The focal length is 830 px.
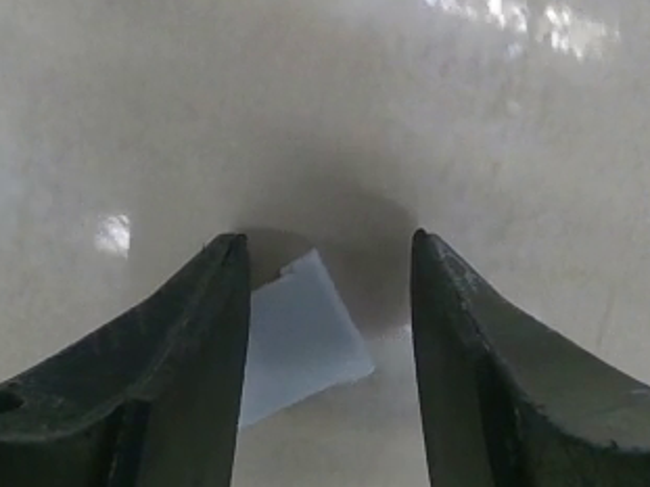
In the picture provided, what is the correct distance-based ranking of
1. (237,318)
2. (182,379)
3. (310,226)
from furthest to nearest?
(310,226)
(237,318)
(182,379)

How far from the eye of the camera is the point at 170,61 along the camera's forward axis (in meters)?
0.14

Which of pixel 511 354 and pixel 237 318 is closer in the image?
pixel 511 354

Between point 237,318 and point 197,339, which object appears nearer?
point 197,339

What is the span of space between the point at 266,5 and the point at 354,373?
72 mm

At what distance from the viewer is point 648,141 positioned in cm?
15.2

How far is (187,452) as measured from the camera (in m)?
0.09

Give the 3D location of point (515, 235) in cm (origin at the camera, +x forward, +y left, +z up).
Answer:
(15.7, -3.6, 0.2)

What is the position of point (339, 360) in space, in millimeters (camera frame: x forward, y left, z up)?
(162, -3, -22)

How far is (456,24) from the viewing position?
0.464 feet

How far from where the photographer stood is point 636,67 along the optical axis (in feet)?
0.48

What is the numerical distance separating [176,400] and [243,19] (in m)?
0.07

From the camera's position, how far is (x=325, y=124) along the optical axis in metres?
0.15

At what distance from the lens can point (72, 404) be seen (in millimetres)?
76

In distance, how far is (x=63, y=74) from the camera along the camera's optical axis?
0.14 metres

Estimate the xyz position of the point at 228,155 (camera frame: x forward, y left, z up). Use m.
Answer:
(0.146, 0.017, 0.016)

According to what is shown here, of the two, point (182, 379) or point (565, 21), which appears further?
point (565, 21)

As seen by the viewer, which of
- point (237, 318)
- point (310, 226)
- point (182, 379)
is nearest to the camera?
point (182, 379)

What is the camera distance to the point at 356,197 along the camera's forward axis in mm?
151

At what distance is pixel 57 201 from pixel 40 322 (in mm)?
24

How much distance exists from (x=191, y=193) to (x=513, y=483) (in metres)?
0.09

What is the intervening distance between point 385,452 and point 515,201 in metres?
0.06

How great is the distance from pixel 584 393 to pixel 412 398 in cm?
9.0
